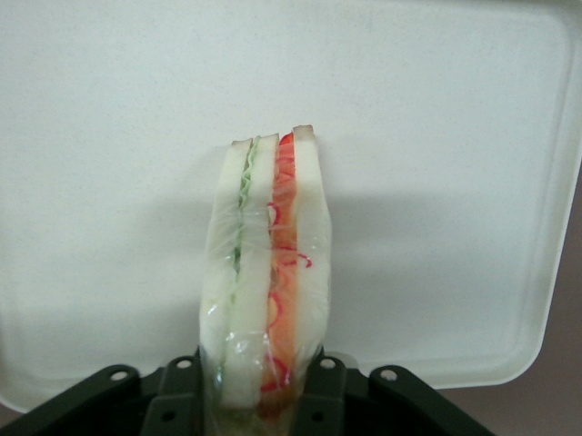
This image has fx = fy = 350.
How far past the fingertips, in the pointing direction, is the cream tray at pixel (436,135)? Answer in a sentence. The remaining forward travel before the fingers are even with the cream tray at pixel (436,135) is 7 centimetres.
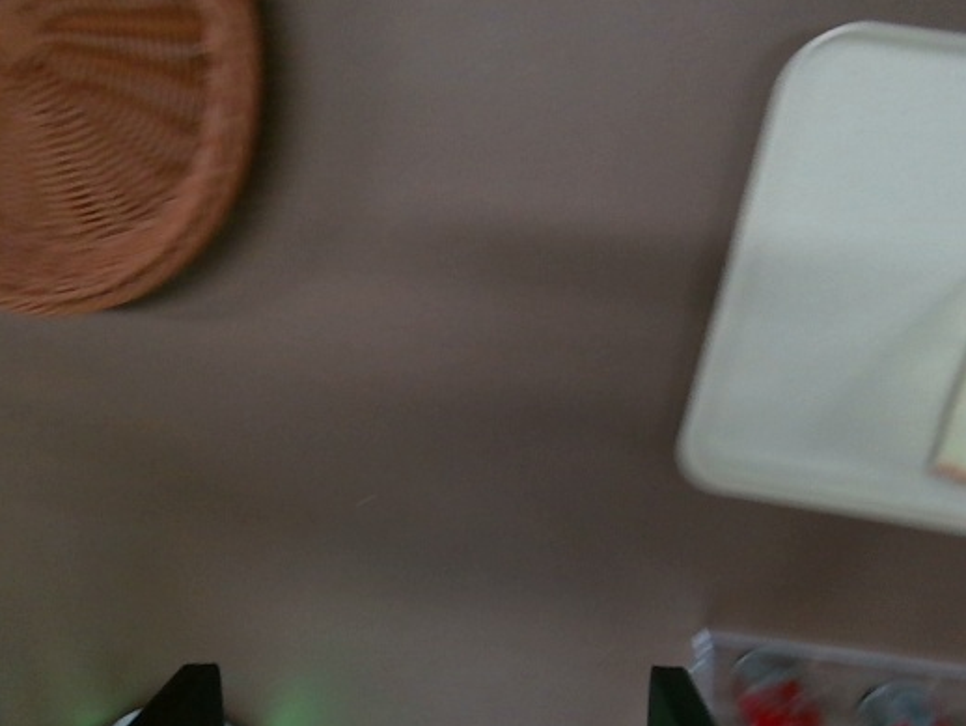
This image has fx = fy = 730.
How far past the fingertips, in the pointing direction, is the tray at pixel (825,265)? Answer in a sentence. The remaining forward travel before the fingers are even with the tray at pixel (825,265) is 26 centimetres.
